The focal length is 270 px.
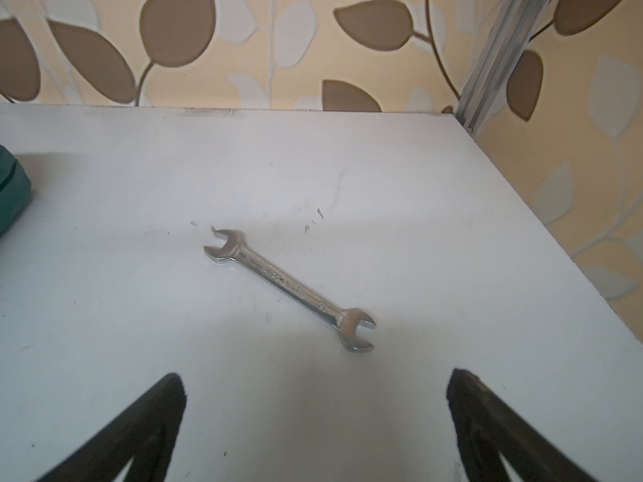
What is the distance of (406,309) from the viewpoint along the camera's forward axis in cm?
20.9

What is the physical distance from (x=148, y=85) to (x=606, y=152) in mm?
559

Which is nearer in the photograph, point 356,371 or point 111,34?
point 356,371

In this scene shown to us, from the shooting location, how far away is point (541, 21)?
34.1 centimetres

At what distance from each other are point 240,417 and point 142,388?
6.1 centimetres

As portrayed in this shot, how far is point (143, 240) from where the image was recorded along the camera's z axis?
0.735 feet

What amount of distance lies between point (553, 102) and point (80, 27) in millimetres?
590

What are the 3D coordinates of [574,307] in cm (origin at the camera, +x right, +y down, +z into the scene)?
(20.5, 5.1, 23.1)

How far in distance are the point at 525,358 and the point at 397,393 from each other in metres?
0.097

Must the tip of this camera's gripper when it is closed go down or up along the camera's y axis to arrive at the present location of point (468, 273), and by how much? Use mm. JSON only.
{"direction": "up", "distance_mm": 24}

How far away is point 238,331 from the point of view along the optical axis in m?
0.184

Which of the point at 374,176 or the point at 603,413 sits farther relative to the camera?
the point at 374,176

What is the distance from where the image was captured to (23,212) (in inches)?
9.05

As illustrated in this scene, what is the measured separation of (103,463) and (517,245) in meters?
0.327

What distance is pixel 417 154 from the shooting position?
0.364 metres

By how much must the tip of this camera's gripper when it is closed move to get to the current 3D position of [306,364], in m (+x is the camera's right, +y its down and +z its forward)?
(-0.006, 0.026, 0.083)

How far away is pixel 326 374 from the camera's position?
0.177 metres

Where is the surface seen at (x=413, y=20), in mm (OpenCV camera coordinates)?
(123, -278, 368)

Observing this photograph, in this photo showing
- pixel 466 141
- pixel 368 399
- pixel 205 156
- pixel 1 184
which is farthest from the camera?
pixel 466 141

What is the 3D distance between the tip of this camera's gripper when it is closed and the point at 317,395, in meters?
0.087

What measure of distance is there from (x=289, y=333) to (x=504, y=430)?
0.438 feet

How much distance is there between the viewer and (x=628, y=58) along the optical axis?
26.2 cm

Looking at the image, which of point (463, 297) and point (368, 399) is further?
point (463, 297)

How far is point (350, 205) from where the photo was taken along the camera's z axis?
27.8 centimetres

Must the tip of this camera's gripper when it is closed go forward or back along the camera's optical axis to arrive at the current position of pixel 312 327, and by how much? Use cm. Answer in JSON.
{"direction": "forward", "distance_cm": 9.6}

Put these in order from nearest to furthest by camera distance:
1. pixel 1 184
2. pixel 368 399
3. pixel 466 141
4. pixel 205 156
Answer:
1. pixel 368 399
2. pixel 1 184
3. pixel 205 156
4. pixel 466 141

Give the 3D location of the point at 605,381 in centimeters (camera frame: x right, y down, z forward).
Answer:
(19.1, 8.8, 19.2)
